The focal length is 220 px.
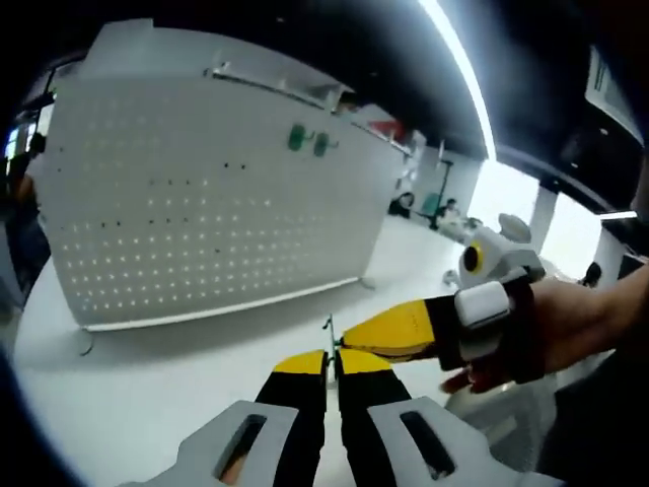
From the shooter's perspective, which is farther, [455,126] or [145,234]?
[455,126]

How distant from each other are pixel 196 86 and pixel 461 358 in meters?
0.37

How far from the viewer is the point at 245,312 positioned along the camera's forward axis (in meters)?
0.37

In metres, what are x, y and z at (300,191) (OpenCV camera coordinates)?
(-0.045, -0.097, 0.357)

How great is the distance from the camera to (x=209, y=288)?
1.041 ft

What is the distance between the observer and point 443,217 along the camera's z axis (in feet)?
10.85

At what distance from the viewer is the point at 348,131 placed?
1.180ft

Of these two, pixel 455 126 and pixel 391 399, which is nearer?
pixel 391 399

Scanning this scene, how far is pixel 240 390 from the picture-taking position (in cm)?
22.6

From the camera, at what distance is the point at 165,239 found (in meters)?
0.24

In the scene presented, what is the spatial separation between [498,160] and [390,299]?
203.19 inches

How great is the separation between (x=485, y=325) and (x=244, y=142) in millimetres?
320

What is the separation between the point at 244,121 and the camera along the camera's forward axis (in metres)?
0.24

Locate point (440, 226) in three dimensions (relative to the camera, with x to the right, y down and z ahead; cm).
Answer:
(169.9, -31.9, 290.9)

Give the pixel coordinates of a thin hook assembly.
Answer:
[334,342]

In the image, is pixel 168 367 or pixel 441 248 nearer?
pixel 168 367

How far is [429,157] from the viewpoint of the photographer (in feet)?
14.33

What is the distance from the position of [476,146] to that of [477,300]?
545.6 centimetres
